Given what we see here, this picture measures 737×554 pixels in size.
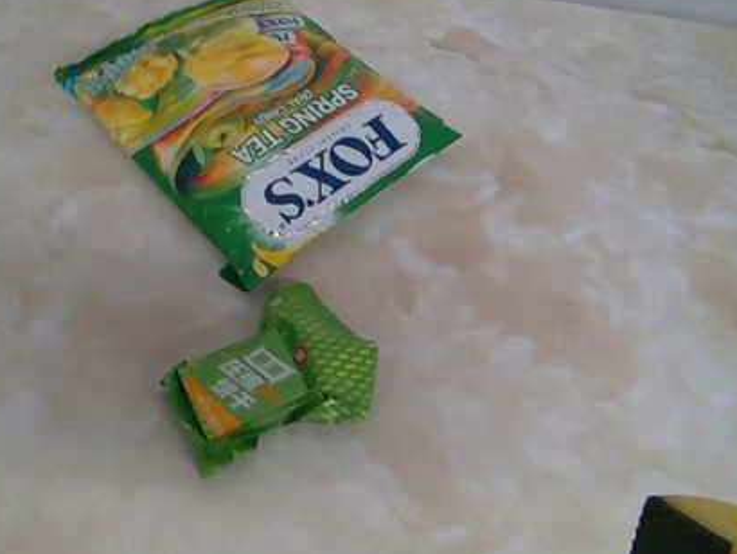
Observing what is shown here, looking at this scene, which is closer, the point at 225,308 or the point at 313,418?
the point at 313,418

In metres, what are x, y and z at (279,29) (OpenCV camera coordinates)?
(-0.045, -0.126, 0.356)

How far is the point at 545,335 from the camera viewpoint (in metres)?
0.32

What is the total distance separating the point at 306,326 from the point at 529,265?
0.390 ft

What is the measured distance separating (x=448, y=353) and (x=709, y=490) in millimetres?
113

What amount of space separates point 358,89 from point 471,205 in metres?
0.08

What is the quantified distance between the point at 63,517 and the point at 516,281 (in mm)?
214

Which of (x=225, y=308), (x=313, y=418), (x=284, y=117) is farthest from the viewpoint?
(x=284, y=117)

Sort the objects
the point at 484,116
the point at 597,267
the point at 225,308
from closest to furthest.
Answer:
the point at 225,308 → the point at 597,267 → the point at 484,116

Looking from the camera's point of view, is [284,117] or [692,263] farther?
[692,263]

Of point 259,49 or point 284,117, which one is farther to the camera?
point 259,49

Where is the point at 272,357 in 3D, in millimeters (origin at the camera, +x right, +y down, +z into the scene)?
(-36, 30, 265)

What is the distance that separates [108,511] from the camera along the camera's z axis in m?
0.24

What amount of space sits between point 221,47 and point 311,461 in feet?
0.67

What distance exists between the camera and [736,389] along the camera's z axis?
1.062ft

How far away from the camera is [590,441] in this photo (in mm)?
295

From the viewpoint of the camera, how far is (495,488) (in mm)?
276

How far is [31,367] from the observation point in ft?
0.86

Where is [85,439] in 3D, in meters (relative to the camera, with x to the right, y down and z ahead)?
(-0.105, 0.061, 0.253)

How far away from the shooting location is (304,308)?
28.5 centimetres

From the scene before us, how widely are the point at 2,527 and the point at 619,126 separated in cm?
35.7

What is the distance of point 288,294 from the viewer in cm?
29.0

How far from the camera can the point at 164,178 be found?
0.31 metres
